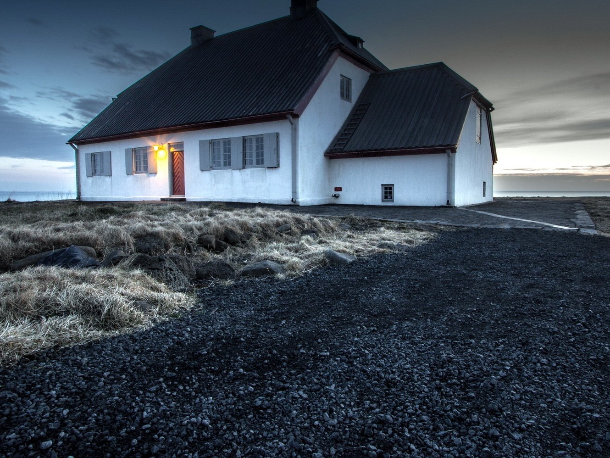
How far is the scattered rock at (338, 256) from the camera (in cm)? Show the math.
Opposite edges: (325, 252), (356, 260)
Real size ≈ 41.8 cm
Size in the image = √((356 - 325)² + (260 - 252)²) = 32 px
Focal length ≈ 410 px
Distance from the camera = focal length · real size / size in the image = 410 · 41.8 / 32 = 535.6 cm
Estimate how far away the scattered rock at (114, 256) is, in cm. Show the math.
Opposite edges: (101, 266), (123, 251)
Real size ≈ 30.7 cm
Size in the image = √((123 - 101)² + (266 - 251)²) = 27 px
Distance from the camera = focal length · real size / size in the image = 410 · 30.7 / 27 = 466.2 cm
